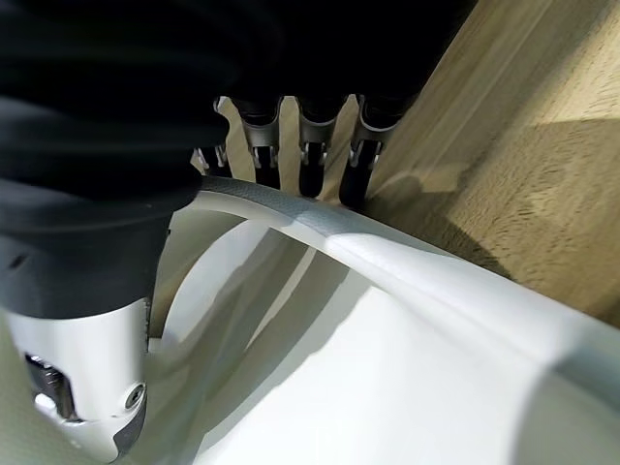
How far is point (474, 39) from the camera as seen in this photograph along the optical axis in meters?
0.144

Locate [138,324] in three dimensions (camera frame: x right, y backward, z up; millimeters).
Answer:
(-37, -72, -18)

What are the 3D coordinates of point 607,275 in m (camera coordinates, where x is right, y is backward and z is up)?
(0.086, -0.084, -0.008)

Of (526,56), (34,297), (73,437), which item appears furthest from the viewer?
(526,56)

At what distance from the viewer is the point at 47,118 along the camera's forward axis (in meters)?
0.042

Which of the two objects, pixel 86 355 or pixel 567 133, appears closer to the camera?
pixel 86 355

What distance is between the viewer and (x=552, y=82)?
112mm

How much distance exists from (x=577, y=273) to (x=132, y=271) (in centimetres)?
11.9

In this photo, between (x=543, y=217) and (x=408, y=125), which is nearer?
(x=543, y=217)

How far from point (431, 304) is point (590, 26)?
0.420 feet

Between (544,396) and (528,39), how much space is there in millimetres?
138

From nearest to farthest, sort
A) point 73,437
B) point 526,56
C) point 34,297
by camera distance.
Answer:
point 34,297 < point 73,437 < point 526,56

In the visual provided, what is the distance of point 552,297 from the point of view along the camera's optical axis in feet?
0.297

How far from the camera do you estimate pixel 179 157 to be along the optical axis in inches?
2.30

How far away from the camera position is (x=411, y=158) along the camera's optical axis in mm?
146

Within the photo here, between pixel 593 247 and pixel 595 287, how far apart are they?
0.012 meters

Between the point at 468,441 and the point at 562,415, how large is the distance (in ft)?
0.084

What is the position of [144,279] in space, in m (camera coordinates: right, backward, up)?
(-0.032, -0.066, -0.007)

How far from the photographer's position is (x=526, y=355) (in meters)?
0.061

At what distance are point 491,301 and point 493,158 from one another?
79 mm

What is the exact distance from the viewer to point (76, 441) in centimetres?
8.2

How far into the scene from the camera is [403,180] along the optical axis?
14.4 cm

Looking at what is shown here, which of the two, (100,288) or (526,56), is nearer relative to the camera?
(100,288)
